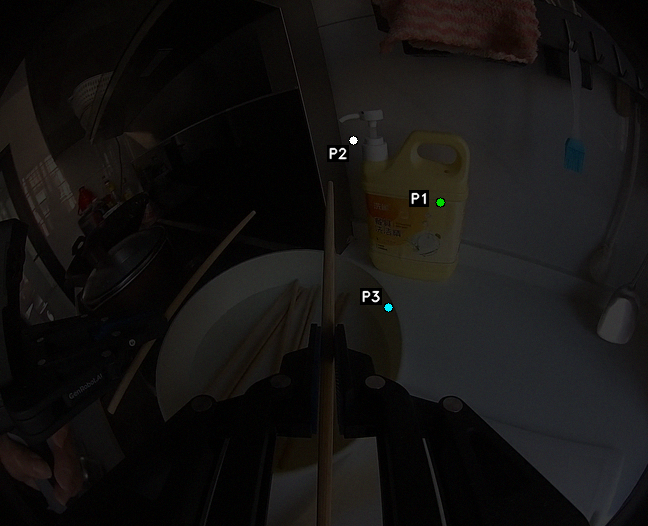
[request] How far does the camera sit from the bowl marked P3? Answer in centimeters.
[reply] 26.0
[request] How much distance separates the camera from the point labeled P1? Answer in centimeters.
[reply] 26.3
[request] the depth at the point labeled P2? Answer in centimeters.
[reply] 35.3
